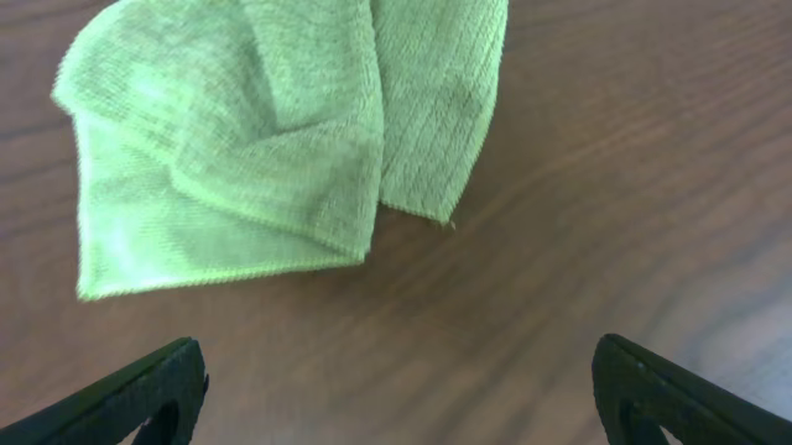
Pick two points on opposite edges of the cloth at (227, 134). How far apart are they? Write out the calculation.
Physical size ≈ 20.1 cm
Opposite edges: (79, 153), (494, 101)
Size in pixels = √((494 - 79)² + (153 - 101)²) = 418 px
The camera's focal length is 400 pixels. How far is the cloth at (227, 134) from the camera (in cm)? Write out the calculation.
Depth = focal length · physical size / size in pixels = 400 · 20.1 / 418 = 19.2 cm
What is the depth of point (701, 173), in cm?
20.9
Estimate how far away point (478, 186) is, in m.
0.198
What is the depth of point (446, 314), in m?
0.180
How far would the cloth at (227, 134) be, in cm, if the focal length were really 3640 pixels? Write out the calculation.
Depth = focal length · physical size / size in pixels = 3640 · 20.1 / 418 = 175.0 cm
